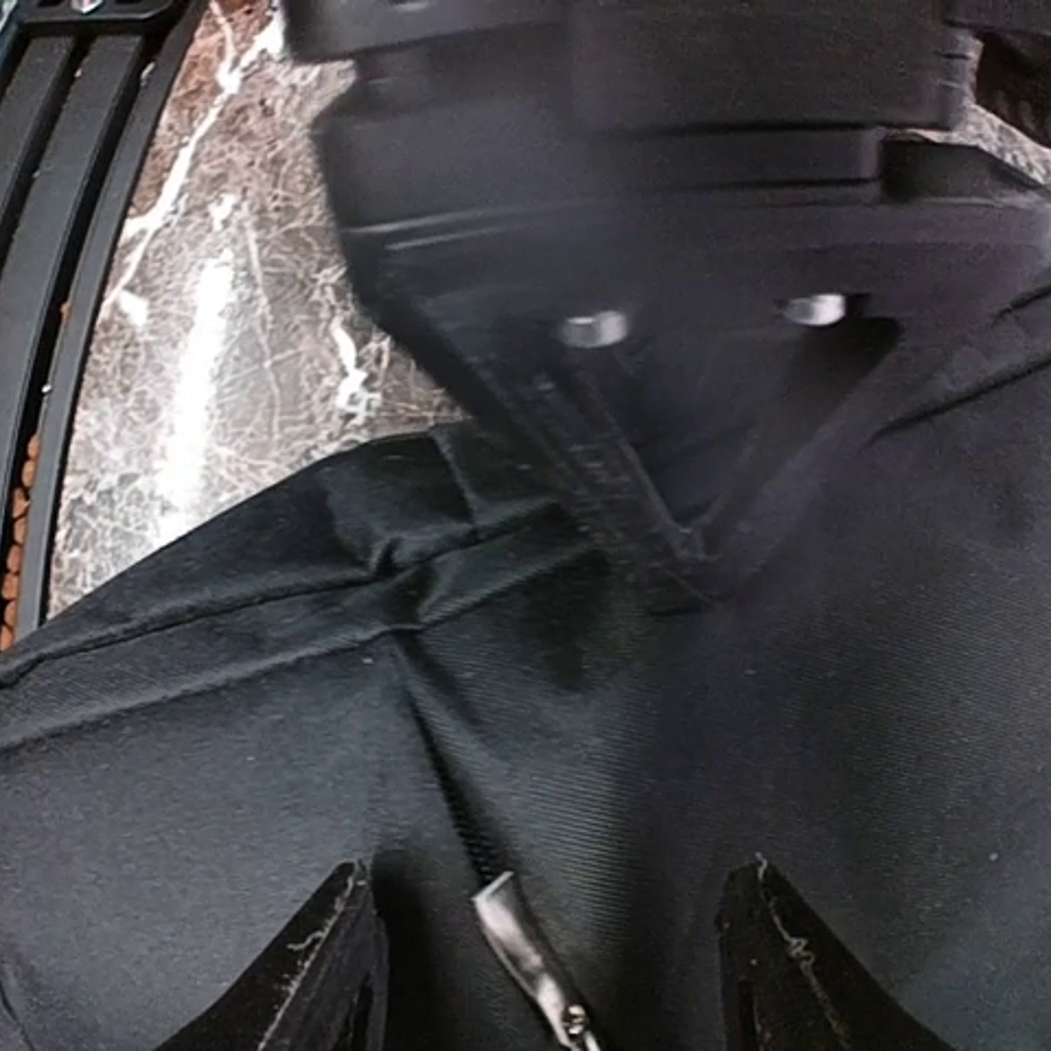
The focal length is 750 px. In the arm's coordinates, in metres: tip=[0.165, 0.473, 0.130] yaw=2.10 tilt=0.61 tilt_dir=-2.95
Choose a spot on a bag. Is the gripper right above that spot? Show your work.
Bag: pixel (925, 657)
Where the gripper would land: (534, 872)
Gap right in the image ≈ 0.075 m
Gap up in the image ≈ 0.031 m
Image right, in the arm's axes = (cos(yaw), sin(yaw)) = (cos(2.10), sin(2.10)) = (-0.505, 0.863)
Image up, in the arm's axes = (-sin(yaw), cos(yaw)) = (-0.863, -0.505)
Move = gap right * image right + gap up * image up = 0.075 * (-0.505, 0.863) + 0.031 * (-0.863, -0.505) = (-0.065, 0.049) m
Goal = tip + move = (0.165, 0.473) + (-0.065, 0.049) = (0.100, 0.522) m
Length of the move = sqrt((-0.065)^2 + 0.049^2) = 0.081 m
Lined up (within 0.02 m)? 0.081 >= 0.02, so no
